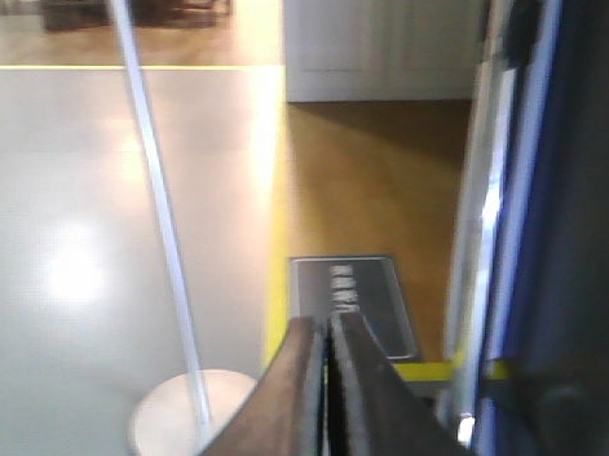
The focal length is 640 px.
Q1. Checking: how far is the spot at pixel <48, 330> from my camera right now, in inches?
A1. 61.8 in

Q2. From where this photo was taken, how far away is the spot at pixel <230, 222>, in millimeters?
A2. 1992 mm

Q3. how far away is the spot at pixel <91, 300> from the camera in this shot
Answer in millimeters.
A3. 1665 mm

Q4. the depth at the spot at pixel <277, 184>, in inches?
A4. 87.4 in

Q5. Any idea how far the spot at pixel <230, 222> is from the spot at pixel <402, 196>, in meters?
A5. 0.575 m

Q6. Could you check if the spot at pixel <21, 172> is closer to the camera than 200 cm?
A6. No

